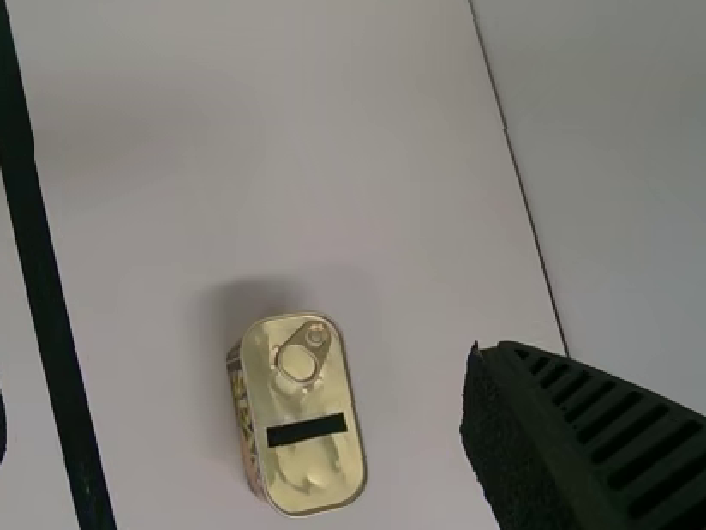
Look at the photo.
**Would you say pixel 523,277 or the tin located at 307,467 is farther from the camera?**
Pixel 523,277.

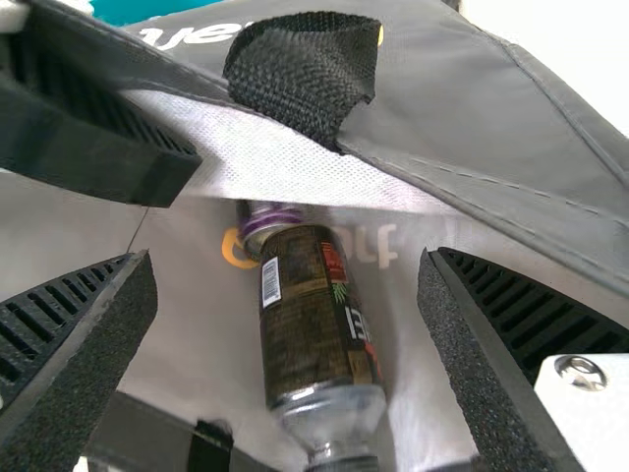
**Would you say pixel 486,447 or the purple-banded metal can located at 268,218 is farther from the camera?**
The purple-banded metal can located at 268,218.

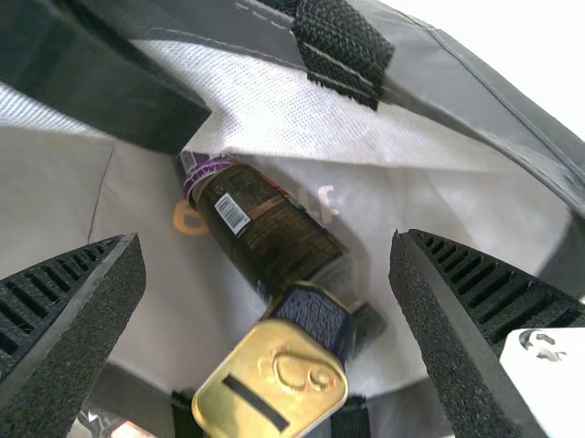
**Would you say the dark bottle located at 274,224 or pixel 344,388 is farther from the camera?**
The dark bottle located at 274,224.

